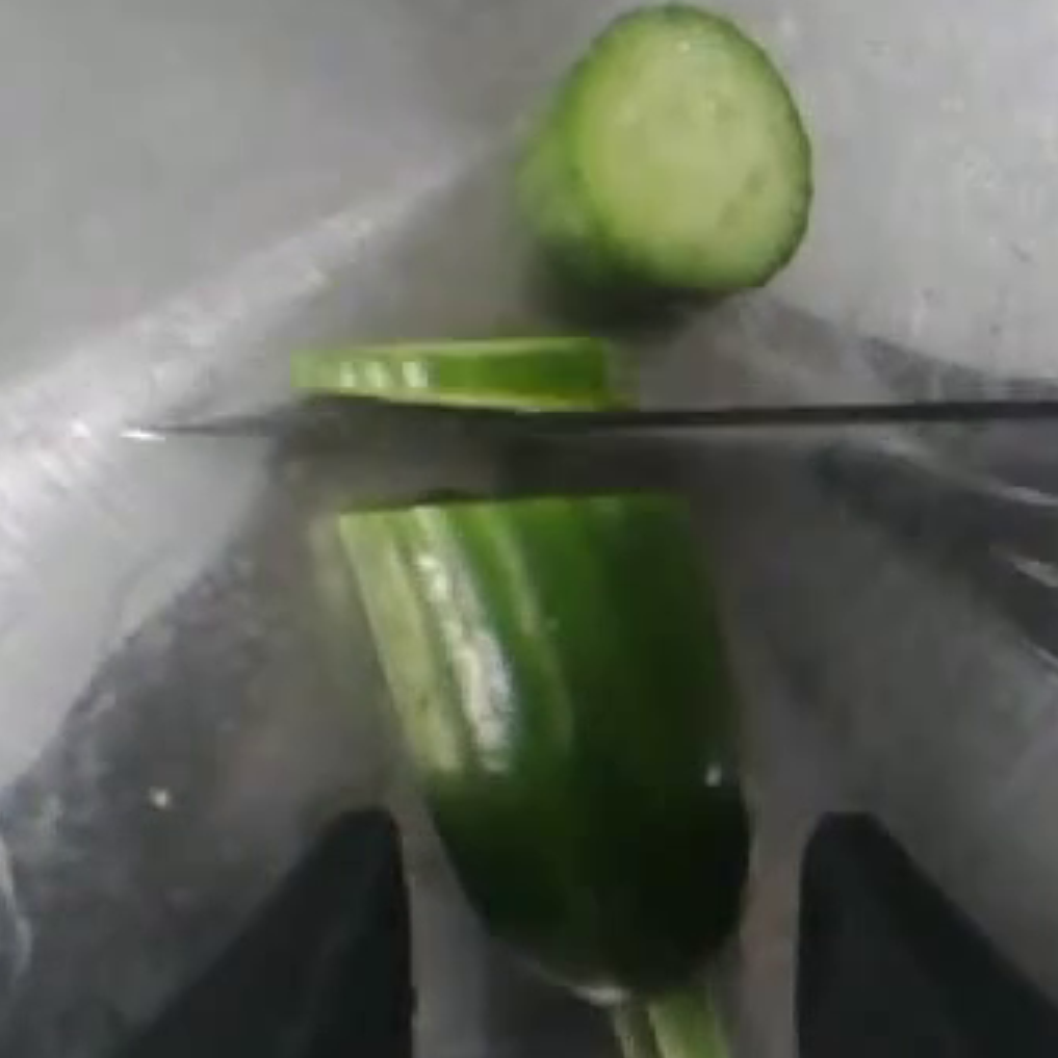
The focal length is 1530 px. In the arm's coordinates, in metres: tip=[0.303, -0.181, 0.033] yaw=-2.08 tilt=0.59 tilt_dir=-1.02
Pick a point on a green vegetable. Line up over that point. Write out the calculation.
Green vegetable: at (497, 369)
Going straight down, the gripper lands at: (606, 927)
Gap right in the image ≈ -0.011 m
Gap up in the image ≈ 0.043 m
Image right, in the arm's axes = (cos(yaw), sin(yaw)) = (cos(-2.08), sin(-2.08)) = (-0.487, -0.873)
Image up, in the arm's axes = (-sin(yaw), cos(yaw)) = (0.873, -0.487)
Move = gap right * image right + gap up * image up = -0.011 * (-0.487, -0.873) + 0.043 * (0.873, -0.487) = (0.043, -0.011) m
New position = tip + move = (0.303, -0.181) + (0.043, -0.011) = (0.346, -0.192) m
Distance to move = sqrt(0.043^2 + (-0.011)^2) = 0.044 m
Lined up to begin with (within 0.02 m)? 0.044 >= 0.02, so no
